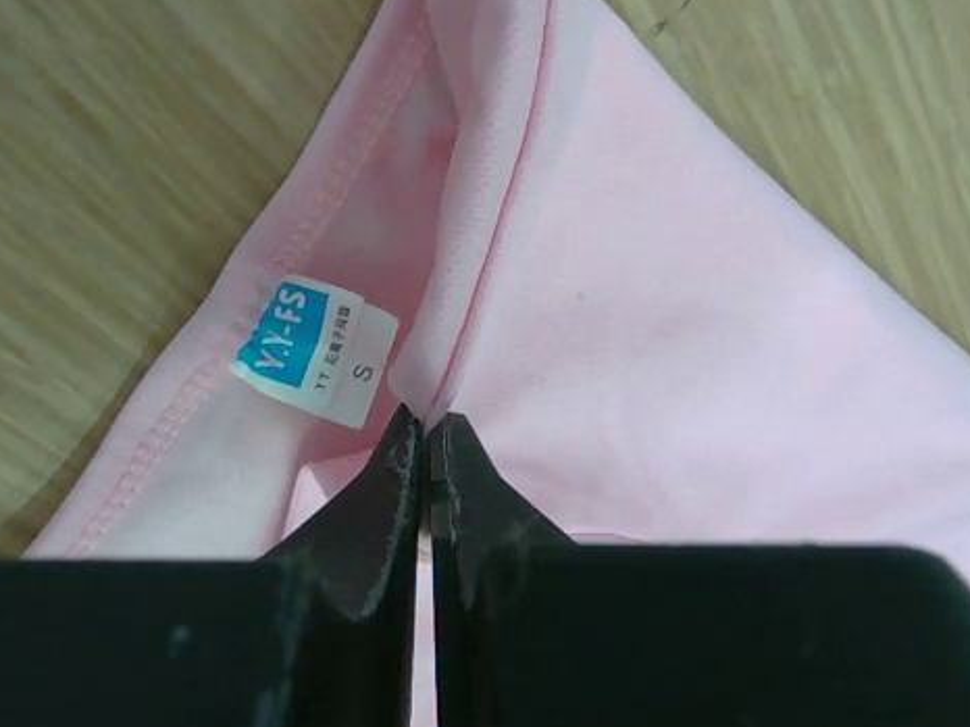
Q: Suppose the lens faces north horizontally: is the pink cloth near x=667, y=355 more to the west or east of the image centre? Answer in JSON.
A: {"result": "east"}
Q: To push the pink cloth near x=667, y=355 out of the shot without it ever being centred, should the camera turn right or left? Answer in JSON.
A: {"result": "left"}
